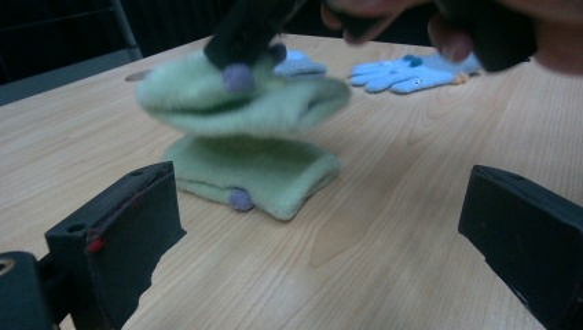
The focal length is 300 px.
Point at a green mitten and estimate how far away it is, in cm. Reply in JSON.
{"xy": [248, 172], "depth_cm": 19.0}
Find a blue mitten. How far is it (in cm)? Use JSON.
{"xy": [407, 74], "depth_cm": 31.1}
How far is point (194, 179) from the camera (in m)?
0.20
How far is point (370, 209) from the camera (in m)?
0.18
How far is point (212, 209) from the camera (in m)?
0.19
